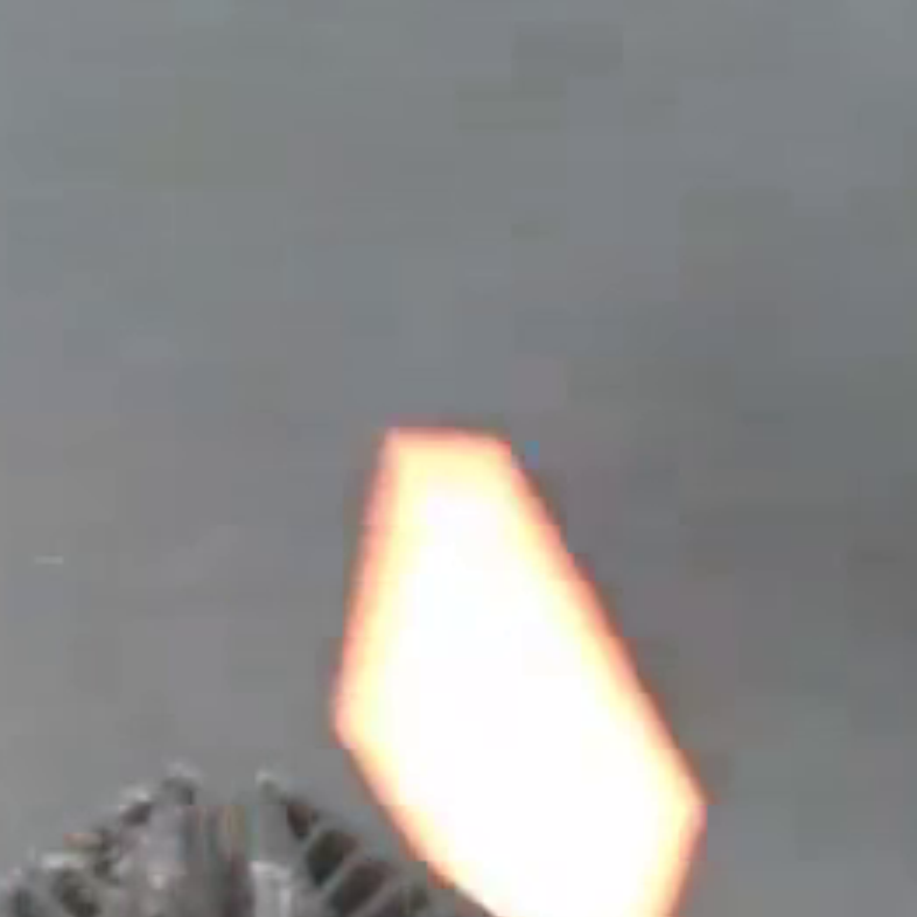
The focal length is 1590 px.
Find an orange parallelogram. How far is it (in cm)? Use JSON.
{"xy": [516, 715], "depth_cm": 19.1}
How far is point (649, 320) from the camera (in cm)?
18.5
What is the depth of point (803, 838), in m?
0.194
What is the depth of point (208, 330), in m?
0.184
